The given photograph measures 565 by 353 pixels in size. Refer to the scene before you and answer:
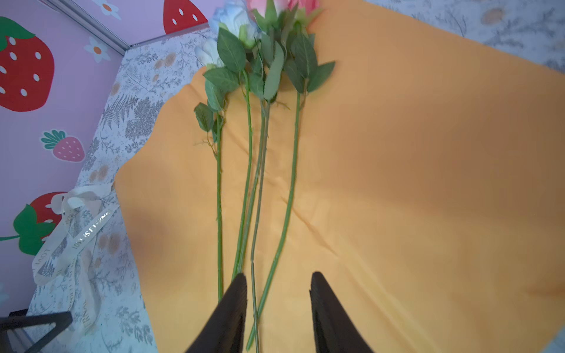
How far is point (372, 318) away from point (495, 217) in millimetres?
144

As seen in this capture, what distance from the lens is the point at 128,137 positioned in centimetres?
47.3

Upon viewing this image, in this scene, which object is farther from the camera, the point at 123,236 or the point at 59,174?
the point at 59,174

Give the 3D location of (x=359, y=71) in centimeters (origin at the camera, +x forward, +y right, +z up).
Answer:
(27.5, 11.2, 13.0)

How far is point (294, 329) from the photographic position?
227 millimetres

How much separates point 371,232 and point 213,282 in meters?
0.225

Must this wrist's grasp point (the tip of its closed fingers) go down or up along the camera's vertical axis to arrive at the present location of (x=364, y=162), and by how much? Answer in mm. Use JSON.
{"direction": "up", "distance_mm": 61}

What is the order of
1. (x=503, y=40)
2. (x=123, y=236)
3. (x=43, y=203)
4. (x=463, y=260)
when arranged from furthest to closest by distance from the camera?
(x=43, y=203), (x=123, y=236), (x=503, y=40), (x=463, y=260)

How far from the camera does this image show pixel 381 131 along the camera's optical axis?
243 millimetres

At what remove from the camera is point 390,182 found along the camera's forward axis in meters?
0.224

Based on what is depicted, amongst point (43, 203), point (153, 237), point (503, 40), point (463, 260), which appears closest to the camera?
point (463, 260)

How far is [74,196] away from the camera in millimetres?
461

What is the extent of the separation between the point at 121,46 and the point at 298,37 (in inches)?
24.98

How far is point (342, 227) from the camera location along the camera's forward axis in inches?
9.17

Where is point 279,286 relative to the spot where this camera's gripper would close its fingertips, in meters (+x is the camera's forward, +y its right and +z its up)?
(0.152, 0.002, -0.083)

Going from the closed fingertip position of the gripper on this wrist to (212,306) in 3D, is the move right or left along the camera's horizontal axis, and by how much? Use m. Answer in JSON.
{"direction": "left", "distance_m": 0.093}

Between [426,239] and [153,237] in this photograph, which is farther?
[153,237]

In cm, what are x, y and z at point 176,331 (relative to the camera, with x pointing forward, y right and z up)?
(29.0, -15.0, -21.9)

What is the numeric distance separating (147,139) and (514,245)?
578 millimetres

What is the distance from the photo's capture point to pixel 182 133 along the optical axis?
15.55 inches

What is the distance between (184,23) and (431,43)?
0.546 meters

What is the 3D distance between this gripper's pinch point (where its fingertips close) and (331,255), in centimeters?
15.6

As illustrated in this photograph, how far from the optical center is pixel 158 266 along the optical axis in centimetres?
33.5

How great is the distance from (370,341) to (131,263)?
15.68 inches

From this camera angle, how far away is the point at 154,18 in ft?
1.681

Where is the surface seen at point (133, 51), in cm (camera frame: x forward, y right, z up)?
(57.5, -42.2, 32.8)

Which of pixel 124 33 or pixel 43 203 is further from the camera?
pixel 124 33
